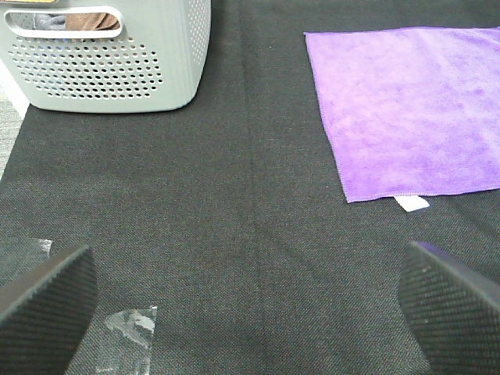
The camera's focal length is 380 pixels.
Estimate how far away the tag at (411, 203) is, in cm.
41.8
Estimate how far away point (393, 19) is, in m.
0.665
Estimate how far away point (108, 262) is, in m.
0.391
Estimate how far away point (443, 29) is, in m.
0.633
